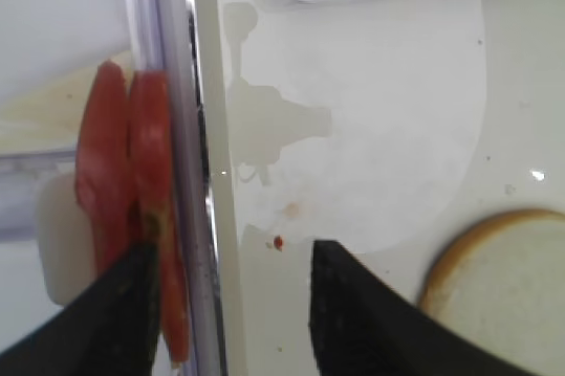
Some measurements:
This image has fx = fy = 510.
(1) Mirror the photo across its vertical centre line. From the whole sesame bun at pixel x=496, y=288, which way is the tomato slice at pixel x=151, y=152 now, right or left?
A. left
B. right
Solution: B.
(2) Imagine showing someone this image flipped left-to-right; which object would they see farther left, the tomato slice at pixel x=151, y=152 or the whole sesame bun at pixel x=496, y=288?
A. the whole sesame bun
B. the tomato slice
Solution: A.
